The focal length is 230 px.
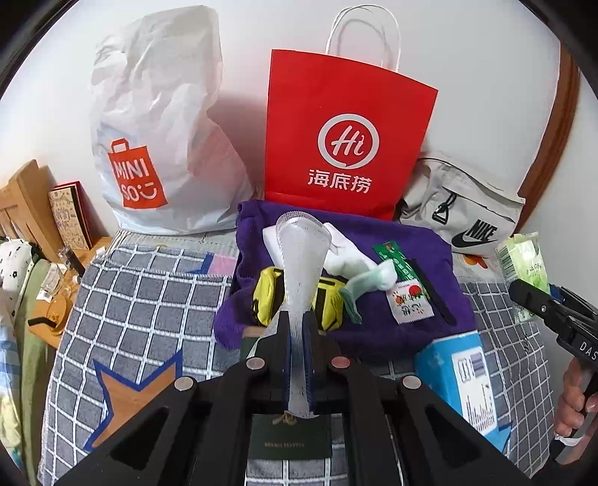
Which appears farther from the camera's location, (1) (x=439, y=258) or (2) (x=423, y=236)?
(2) (x=423, y=236)

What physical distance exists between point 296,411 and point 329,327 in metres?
0.15

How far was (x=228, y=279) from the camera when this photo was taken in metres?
0.30

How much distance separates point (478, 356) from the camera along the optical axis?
0.19 meters

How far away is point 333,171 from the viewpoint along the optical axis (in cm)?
31.4

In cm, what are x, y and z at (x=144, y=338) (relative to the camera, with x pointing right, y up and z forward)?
(-18.4, -9.5, 22.4)

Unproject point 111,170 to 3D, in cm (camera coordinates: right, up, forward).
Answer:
(-25.1, 12.2, 22.0)

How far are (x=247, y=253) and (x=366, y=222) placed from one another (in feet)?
0.66

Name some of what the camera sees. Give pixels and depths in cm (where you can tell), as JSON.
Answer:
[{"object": "red paper bag", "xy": [348, 131], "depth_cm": 26.6}, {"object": "wooden headboard", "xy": [30, 198]}, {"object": "thin white sock", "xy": [301, 258], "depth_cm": 13.1}, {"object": "purple cloth", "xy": [404, 329], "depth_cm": 24.6}, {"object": "yellow pouch", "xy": [265, 295], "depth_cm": 24.1}, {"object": "tissue pack", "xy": [523, 258]}]

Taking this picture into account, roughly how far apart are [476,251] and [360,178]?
1.042 ft

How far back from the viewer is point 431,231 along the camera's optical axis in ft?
1.20

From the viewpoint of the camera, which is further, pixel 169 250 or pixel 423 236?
pixel 423 236

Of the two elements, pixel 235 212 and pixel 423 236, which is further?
pixel 423 236

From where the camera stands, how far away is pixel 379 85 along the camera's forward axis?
213mm

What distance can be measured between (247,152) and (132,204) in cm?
23.2

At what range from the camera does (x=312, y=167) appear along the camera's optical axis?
31.3 cm

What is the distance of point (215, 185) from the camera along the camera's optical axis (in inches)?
10.97

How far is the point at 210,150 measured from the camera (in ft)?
0.80
